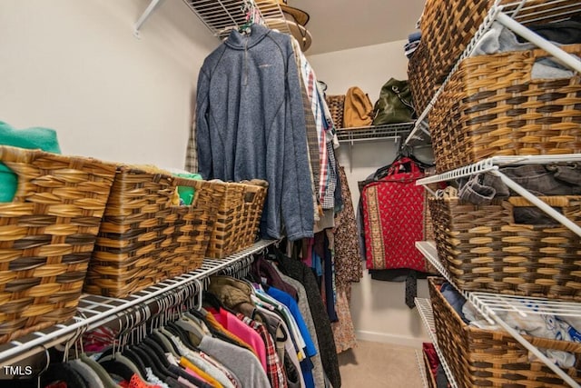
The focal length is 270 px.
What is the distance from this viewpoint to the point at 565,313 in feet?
1.88

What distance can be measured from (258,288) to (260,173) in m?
0.46

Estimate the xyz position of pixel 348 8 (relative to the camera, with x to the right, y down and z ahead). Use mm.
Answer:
(369, -1187, 1702)

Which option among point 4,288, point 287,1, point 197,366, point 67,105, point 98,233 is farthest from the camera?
point 287,1

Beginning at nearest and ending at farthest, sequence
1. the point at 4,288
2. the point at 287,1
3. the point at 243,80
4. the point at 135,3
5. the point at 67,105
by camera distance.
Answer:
the point at 4,288 < the point at 67,105 < the point at 135,3 < the point at 243,80 < the point at 287,1

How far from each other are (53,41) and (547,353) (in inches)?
56.0

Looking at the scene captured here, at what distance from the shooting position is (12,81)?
0.61m

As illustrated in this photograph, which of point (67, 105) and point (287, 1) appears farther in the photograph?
point (287, 1)

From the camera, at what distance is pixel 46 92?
2.23ft

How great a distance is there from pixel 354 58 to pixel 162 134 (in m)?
1.75

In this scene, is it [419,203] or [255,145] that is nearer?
[255,145]

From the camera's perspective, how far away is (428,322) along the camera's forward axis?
114 cm

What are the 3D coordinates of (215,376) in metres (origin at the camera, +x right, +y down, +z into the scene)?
(-0.17, 0.41, 0.60)

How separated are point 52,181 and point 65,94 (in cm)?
53

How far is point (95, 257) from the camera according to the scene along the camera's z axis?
479 mm

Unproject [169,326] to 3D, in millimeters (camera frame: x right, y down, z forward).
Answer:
(-322, 353, 707)

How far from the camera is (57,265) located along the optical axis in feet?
1.24

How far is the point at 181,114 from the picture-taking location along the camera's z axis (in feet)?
3.90

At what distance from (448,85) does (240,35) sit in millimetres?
898

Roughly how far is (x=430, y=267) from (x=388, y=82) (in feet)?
4.23

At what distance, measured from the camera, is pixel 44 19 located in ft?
2.19

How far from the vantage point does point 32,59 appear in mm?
648

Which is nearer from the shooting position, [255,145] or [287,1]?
[255,145]
